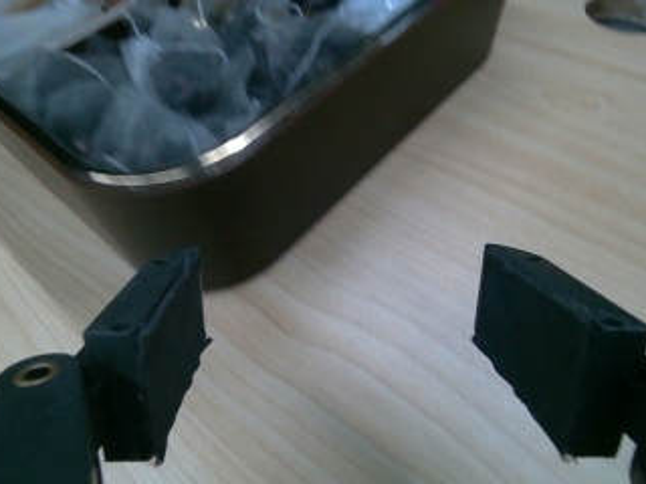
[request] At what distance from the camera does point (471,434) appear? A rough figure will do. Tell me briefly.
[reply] Point (471,434) sits about 144 millimeters away.
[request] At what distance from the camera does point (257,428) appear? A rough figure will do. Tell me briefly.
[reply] Point (257,428) sits about 146 millimeters away.
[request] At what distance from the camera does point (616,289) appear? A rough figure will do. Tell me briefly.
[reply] Point (616,289) sits about 171 millimeters away.
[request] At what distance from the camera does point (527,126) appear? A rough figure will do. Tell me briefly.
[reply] Point (527,126) sits about 223 millimeters away.
